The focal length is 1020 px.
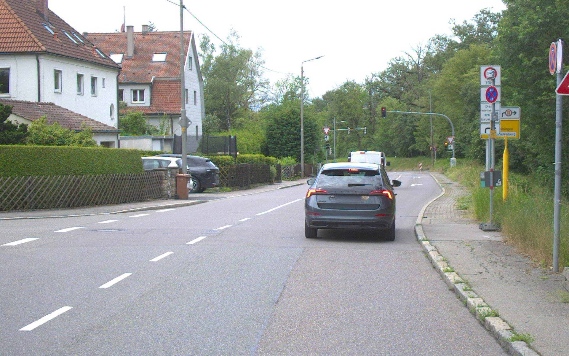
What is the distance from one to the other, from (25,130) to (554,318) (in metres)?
29.0

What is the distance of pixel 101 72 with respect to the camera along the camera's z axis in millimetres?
59527

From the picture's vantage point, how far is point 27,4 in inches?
2226

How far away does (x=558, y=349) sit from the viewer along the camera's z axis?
26.0ft

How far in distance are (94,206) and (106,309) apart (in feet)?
64.8

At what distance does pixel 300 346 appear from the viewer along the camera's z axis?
331 inches

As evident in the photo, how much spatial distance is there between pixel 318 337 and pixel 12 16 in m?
47.7

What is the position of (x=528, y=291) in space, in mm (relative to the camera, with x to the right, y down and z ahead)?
(2744, 1298, 11320)

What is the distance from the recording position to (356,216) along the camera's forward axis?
1816 centimetres

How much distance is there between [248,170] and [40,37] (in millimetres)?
12871

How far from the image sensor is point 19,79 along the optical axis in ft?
171

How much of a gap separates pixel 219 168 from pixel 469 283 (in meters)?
33.5

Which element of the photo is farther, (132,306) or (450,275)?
(450,275)

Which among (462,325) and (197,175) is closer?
(462,325)

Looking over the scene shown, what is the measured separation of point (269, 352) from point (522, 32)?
38375 mm

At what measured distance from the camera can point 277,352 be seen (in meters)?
8.22

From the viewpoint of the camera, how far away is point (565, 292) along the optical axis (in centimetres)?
1123

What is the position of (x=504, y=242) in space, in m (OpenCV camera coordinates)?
(3.93, 1.20, 17.94)

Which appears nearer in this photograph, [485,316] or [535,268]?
[485,316]

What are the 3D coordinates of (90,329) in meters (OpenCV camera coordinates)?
(-1.72, 1.37, 9.06)

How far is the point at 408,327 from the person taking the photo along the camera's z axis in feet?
31.2

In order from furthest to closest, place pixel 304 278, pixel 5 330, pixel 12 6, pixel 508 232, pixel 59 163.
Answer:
1. pixel 12 6
2. pixel 59 163
3. pixel 508 232
4. pixel 304 278
5. pixel 5 330

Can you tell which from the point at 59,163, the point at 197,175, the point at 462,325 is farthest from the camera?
the point at 197,175
